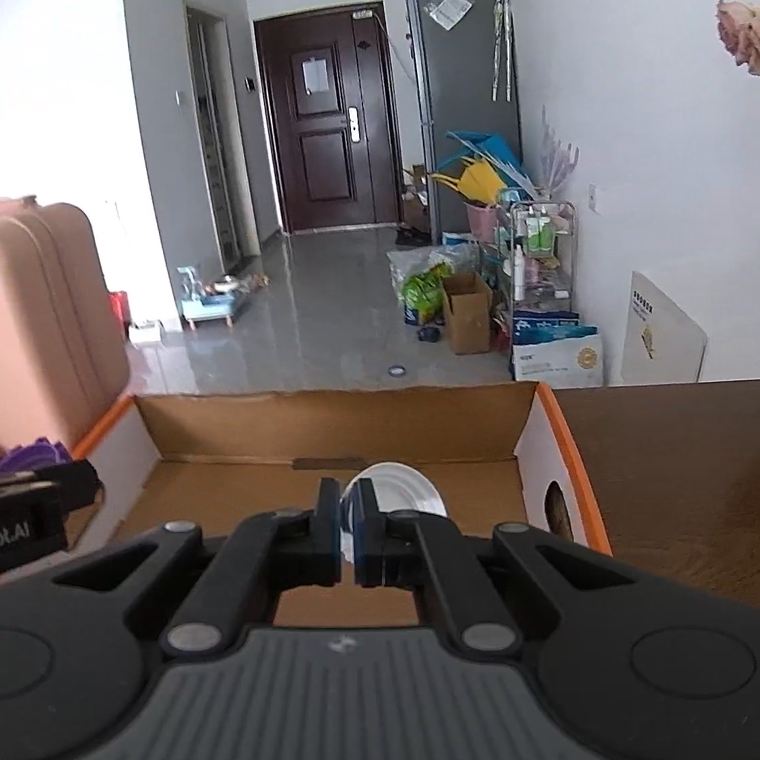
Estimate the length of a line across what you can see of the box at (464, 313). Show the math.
True size ≈ 19.3 cm
Edges: (445, 314), (490, 312)
Size in the image = √((490 − 445)² + (314 − 312)²) = 45 px
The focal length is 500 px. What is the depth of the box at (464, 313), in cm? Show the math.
Depth = focal length × true size ÷ size in the image = 500 × 19.3 ÷ 45 = 214.4 cm
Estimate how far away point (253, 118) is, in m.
3.874
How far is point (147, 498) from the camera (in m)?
0.373
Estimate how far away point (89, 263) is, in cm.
42.7
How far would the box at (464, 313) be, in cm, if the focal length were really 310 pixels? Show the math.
Depth = focal length × true size ÷ size in the image = 310 × 19.3 ÷ 45 = 133.0 cm
